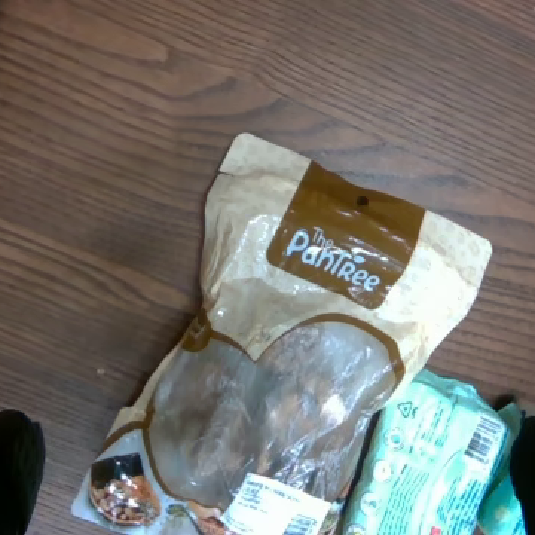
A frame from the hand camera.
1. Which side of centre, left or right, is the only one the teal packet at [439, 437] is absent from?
left
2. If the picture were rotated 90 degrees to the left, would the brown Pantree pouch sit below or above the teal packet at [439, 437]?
below
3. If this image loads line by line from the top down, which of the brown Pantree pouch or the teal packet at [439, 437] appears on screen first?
the brown Pantree pouch
